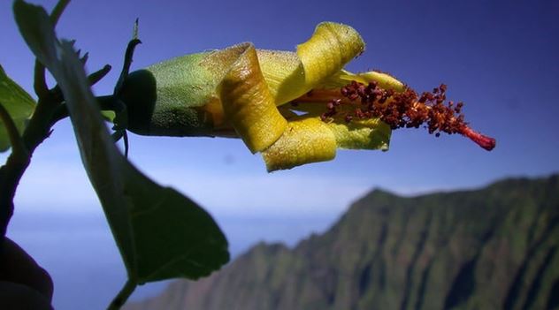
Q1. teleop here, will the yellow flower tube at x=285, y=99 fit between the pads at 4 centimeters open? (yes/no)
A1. yes

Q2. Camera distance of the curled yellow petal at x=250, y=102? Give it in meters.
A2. about 0.135 meters

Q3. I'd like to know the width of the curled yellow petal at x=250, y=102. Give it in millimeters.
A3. about 8 millimeters

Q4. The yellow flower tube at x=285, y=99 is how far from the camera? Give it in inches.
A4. about 5.7 inches

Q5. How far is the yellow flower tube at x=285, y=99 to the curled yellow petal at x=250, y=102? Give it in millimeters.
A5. about 11 millimeters

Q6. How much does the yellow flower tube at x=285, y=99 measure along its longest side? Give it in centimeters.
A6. about 6.2 centimeters

